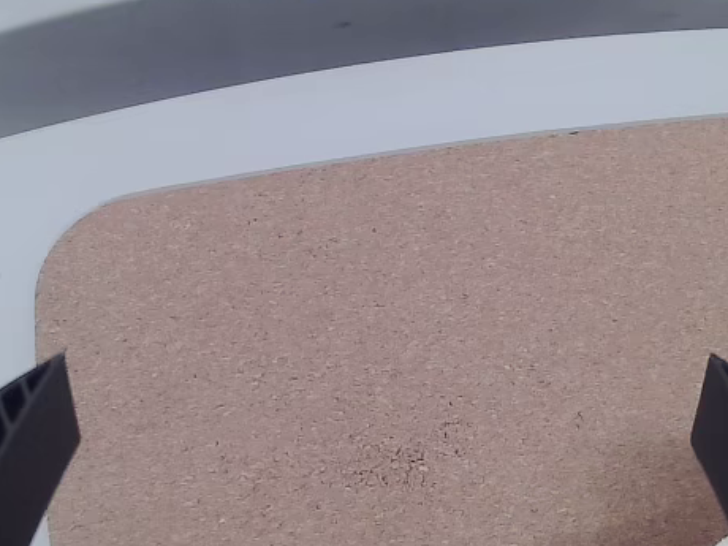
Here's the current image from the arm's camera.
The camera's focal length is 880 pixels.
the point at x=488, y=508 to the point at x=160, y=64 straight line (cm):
54.9
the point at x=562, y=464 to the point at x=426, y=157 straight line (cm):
12.8
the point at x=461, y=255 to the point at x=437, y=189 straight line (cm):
2.9
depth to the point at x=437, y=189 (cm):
32.9
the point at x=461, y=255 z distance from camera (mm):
318
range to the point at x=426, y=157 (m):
0.335
